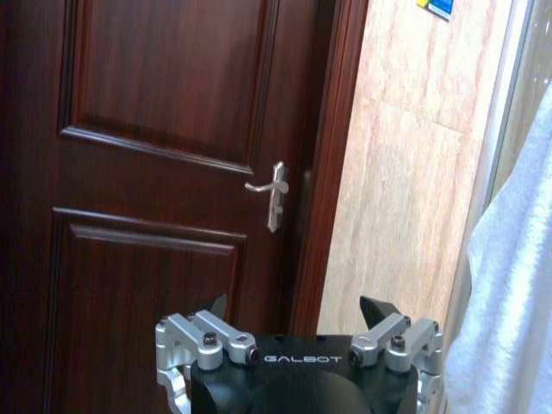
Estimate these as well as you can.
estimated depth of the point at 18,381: 62 cm
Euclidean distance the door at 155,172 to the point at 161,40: 22 cm
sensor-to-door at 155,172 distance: 66 cm
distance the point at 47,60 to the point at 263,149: 47 cm
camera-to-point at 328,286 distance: 74 cm
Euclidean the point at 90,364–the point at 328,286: 60 cm
